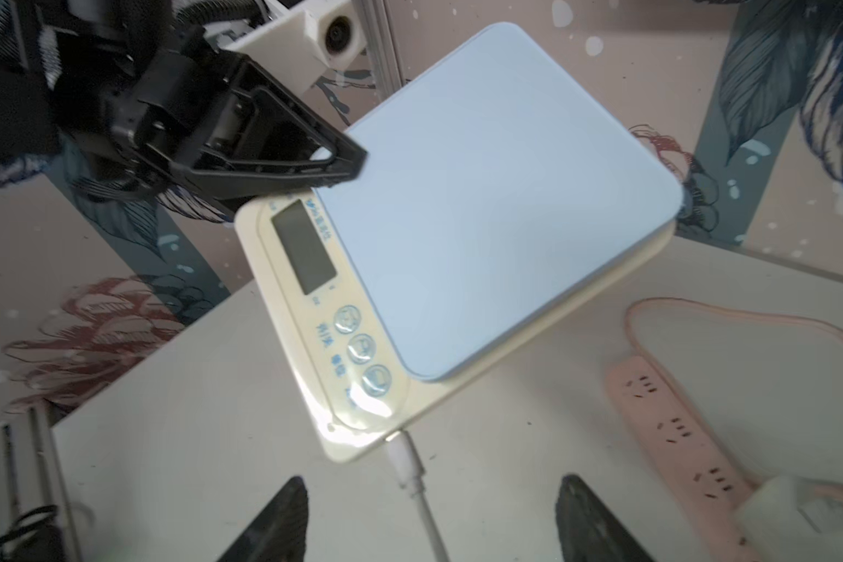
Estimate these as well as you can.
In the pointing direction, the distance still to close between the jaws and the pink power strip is 12.7 cm.
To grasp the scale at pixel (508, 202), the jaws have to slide right.
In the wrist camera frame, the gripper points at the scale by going up.
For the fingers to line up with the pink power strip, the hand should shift 21.1 cm right.
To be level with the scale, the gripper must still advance 8.8 cm.
